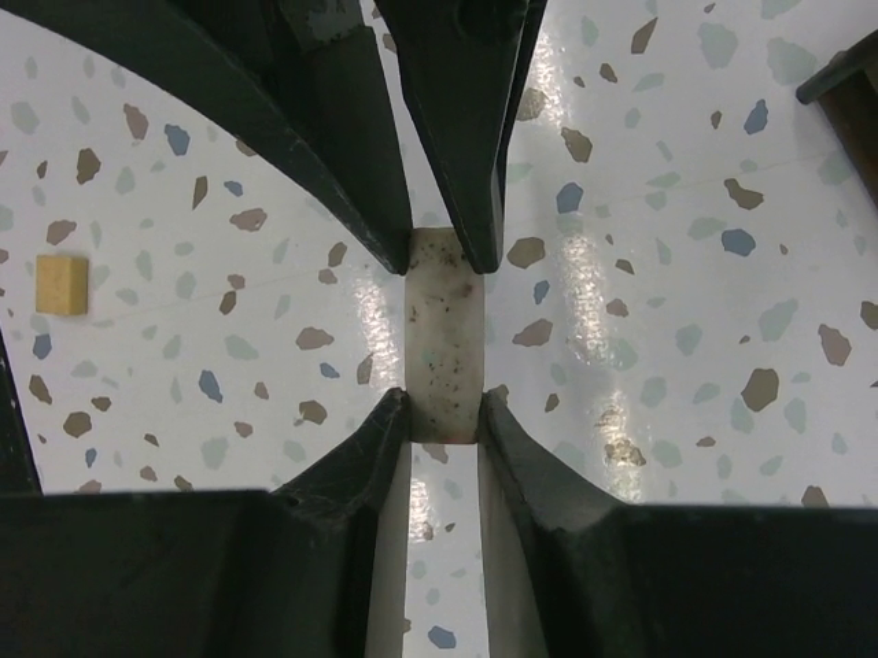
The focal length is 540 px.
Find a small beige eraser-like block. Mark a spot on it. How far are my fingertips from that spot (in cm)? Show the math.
Where the fingertips would meet: pixel (444, 402), depth: about 14.9 cm
Small beige eraser-like block: pixel (62, 274), depth: about 29.1 cm
Forward = object depth - fingertip depth = 29.1 - 14.9 = 14.2 cm
Right of the fingertips: about -21.0 cm
Down from the fingertips: about -5.2 cm
Total distance = sqrt(forward^2 + right^2 + down^2) = sqrt(14.2^2 + (-21.0)^2 + (-5.2)^2) = 25.9 cm
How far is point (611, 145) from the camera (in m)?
0.26
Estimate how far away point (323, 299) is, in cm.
28.4
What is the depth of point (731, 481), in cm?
26.2
